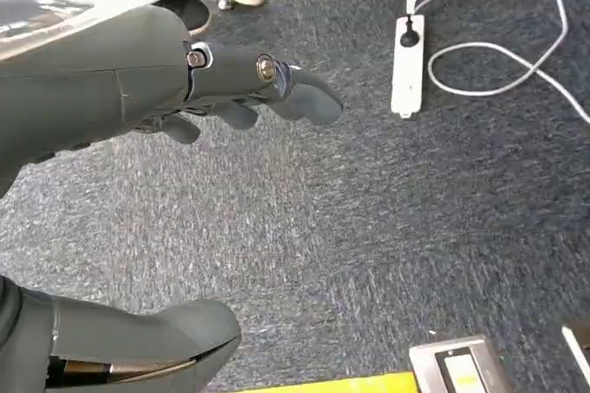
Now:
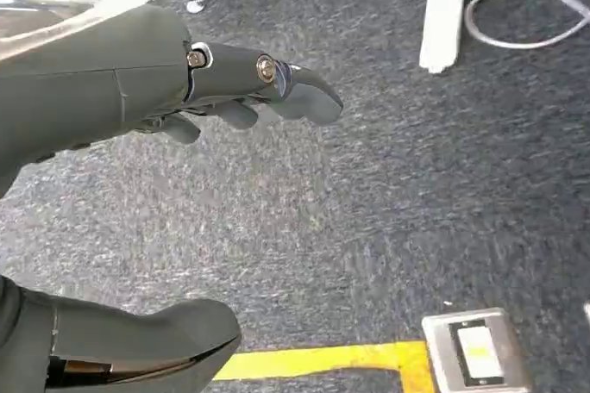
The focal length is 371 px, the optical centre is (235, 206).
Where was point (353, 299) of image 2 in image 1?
[340, 332]
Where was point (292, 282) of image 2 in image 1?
[280, 317]
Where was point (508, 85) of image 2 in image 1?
[470, 127]
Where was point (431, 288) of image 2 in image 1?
[416, 318]
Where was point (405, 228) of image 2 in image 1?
[387, 260]
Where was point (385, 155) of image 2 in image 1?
[364, 192]
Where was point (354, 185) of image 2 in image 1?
[336, 221]
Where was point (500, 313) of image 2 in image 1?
[484, 340]
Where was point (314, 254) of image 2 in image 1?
[301, 289]
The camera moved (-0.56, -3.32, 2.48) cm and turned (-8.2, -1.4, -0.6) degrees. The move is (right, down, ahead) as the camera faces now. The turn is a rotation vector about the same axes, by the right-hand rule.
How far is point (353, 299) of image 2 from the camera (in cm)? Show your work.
Same point in image 1: (340, 332)
Lens distortion: small
Corrected for the turn = (340, 332) rotated by (8.2, 1.4, 0.6) degrees = (345, 277)
Disparity in y = 277 - 299 = -22 px
Pixels from centre = 277 - 206 = 71 px
Depth = (focal length · move down - pixels from centre · move ahead) / disparity = (371 · (-3.32) - 71 · 2.48) / (-22) = (-1231.72 - 176.08) / (-22) = -1407.8 / (-22) = 64.0 cm
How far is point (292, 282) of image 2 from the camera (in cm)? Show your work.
Same point in image 1: (280, 317)
Lens distortion: small
Corrected for the turn = (280, 317) rotated by (8.2, 1.4, 0.6) degrees = (287, 262)
Disparity in y = 262 - 282 = -20 px
Pixels from centre = 262 - 206 = 56 px
Depth = (focal length · move down - pixels from centre · move ahead) / disparity = (371 · (-3.32) - 56 · 2.48) / (-20) = (-1231.72 - 138.88) / (-20) = -1370.6 / (-20) = 68.5 cm
